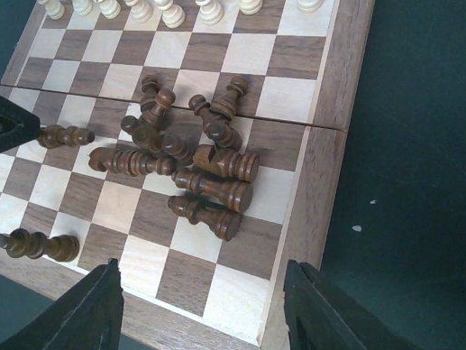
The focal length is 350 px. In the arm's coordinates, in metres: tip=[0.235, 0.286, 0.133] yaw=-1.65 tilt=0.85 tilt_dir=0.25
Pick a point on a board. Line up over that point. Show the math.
Board: pixel (203, 295)
Where the gripper would land: (268, 283)
Offset right in the image ~ -0.037 m
Offset up in the image ~ -0.007 m
Image right, in the arm's axes = (cos(yaw), sin(yaw)) = (cos(-1.65), sin(-1.65)) = (-0.079, -0.997)
Image up, in the arm's axes = (-sin(yaw), cos(yaw)) = (0.997, -0.079)
Move = offset right * image right + offset up * image up = -0.037 * (-0.079, -0.997) + (-0.007) * (0.997, -0.079) = (-0.004, 0.037) m
Target = tip + move = (0.235, 0.286) + (-0.004, 0.037) = (0.231, 0.323) m
Length of the move = sqrt((-0.004)**2 + 0.037**2) = 0.037 m
Already lined up (within 0.02 m)? 0.037 >= 0.02, so no
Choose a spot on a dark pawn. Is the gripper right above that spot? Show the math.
Dark pawn: pixel (223, 222)
Where the gripper would land: (268, 283)
Offset right in the image ~ -0.018 m
Offset up in the image ~ 0.031 m
Image right, in the arm's axes = (cos(yaw), sin(yaw)) = (cos(-1.65), sin(-1.65)) = (-0.079, -0.997)
Image up, in the arm's axes = (-sin(yaw), cos(yaw)) = (0.997, -0.079)
Move = offset right * image right + offset up * image up = -0.018 * (-0.079, -0.997) + 0.031 * (0.997, -0.079) = (0.032, 0.015) m
Target = tip + move = (0.235, 0.286) + (0.032, 0.015) = (0.267, 0.301) m
Length of the move = sqrt(0.032**2 + 0.015**2) = 0.035 m
Lined up (within 0.02 m)? 0.035 >= 0.02, so no
